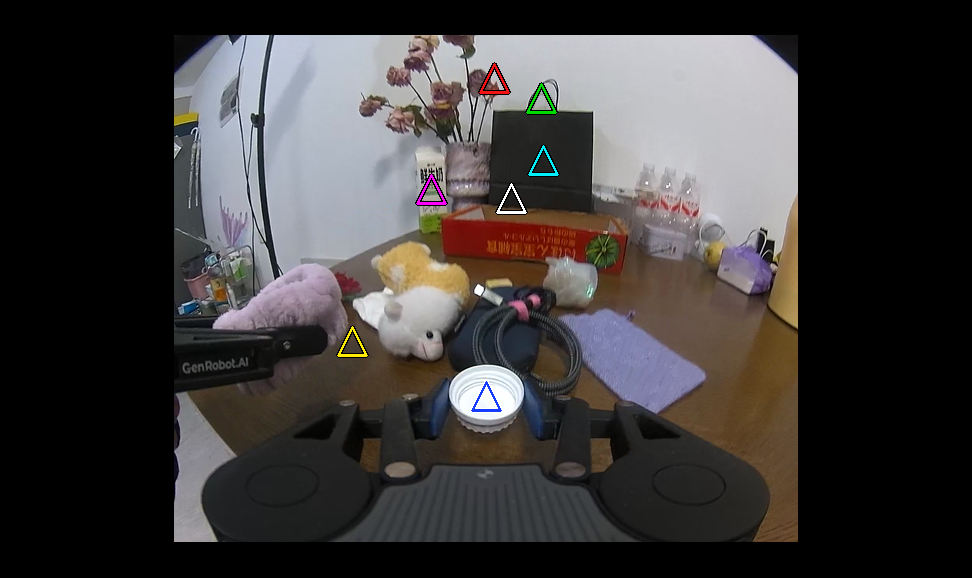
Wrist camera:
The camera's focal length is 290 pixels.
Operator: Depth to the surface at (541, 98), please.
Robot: 24.6 in
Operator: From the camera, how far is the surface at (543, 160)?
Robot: 24.1 in
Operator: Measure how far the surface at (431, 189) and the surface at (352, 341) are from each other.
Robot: 21.3 in
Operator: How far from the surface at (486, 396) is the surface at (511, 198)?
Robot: 25.1 in
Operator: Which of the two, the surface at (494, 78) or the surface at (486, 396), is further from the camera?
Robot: the surface at (494, 78)
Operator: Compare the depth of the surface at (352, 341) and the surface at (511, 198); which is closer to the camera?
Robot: the surface at (352, 341)
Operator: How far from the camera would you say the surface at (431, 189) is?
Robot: 27.1 in
